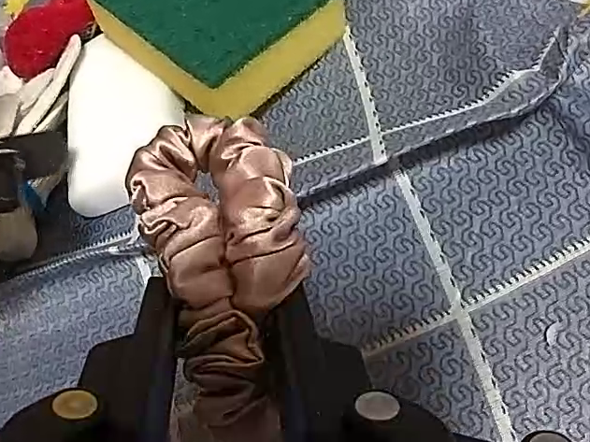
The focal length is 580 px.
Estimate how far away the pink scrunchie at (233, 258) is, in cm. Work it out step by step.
Physical size ≈ 2.9 cm
Edges: (168, 284), (303, 241)
Size in the image = √((303 - 168)² + (284 - 241)²) = 142 px
Depth = focal length × physical size / size in the image = 580 × 2.9 / 142 = 11.8 cm
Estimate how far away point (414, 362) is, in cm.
15.8
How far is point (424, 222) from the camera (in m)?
0.179
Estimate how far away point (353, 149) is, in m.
0.195
